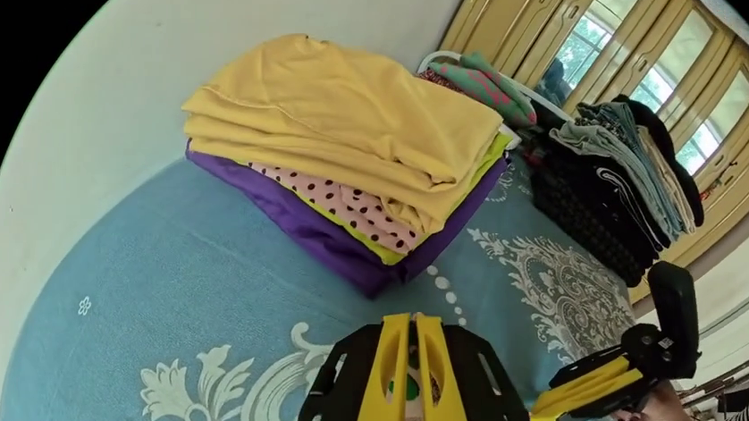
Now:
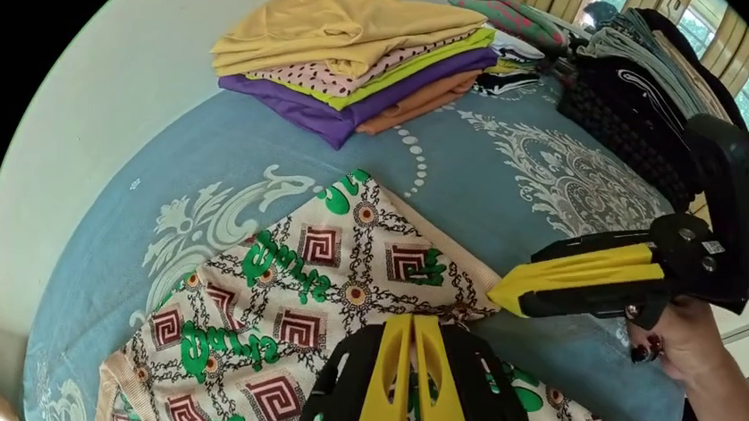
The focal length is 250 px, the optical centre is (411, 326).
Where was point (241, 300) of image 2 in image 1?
out of view
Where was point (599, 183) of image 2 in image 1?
[580, 292]
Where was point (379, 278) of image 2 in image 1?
out of view
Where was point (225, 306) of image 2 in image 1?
out of view
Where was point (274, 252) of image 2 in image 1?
out of view
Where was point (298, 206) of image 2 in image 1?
hidden
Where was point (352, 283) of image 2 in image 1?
out of view
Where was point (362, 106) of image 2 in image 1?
[415, 262]
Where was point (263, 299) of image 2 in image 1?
out of view
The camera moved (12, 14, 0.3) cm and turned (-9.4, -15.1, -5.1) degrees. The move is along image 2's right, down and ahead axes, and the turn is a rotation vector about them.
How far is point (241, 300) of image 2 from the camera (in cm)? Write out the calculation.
Same point in image 1: out of view, so can't triangulate
Depth by eye ~ 18.2 cm
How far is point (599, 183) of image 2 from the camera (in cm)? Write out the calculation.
Same point in image 1: (580, 292)
Lens distortion: too large to triangulate
Depth by eye ~ 29.6 cm
